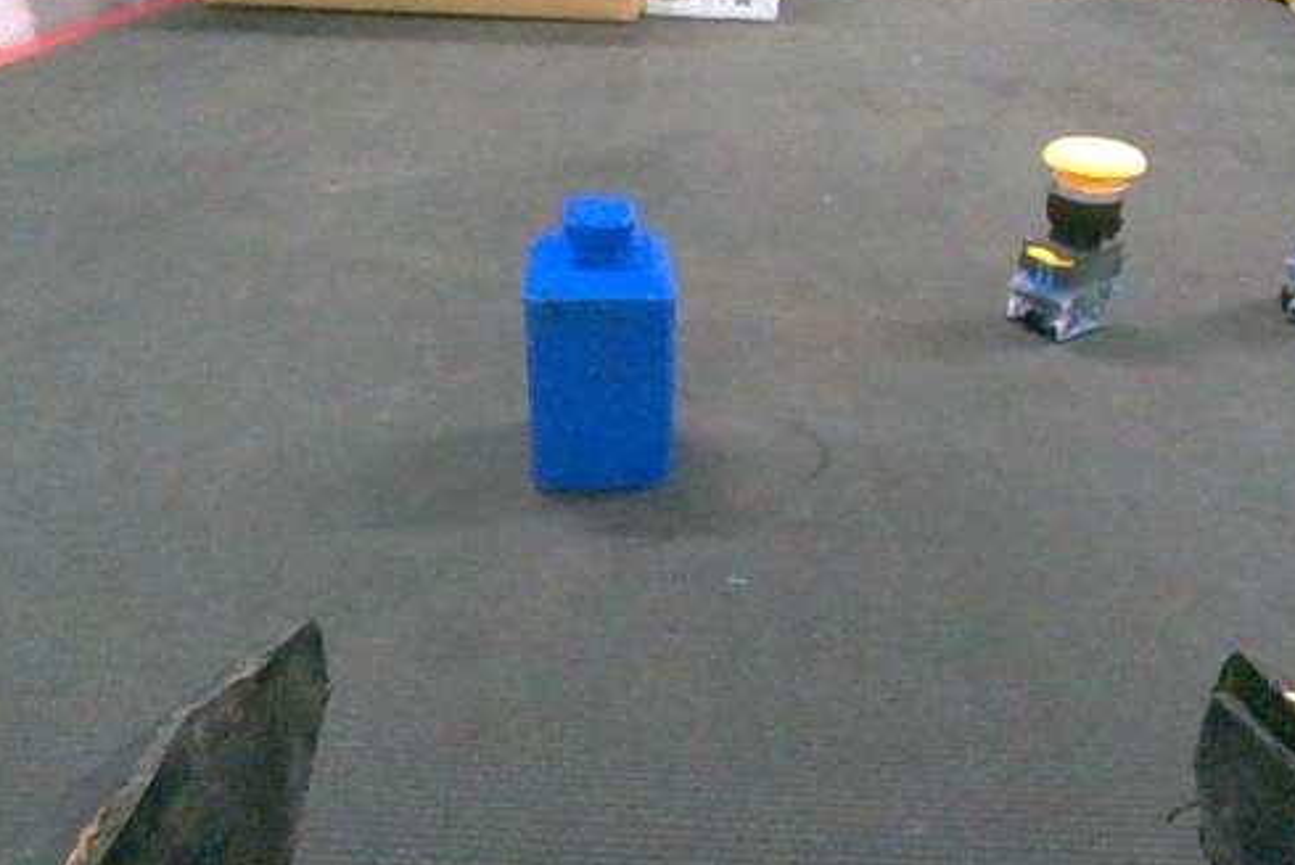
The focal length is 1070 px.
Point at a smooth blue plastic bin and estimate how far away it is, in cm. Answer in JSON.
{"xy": [598, 279], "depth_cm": 32.9}
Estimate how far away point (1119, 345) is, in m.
0.464
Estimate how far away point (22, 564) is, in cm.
32.3
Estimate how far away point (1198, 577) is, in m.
0.331
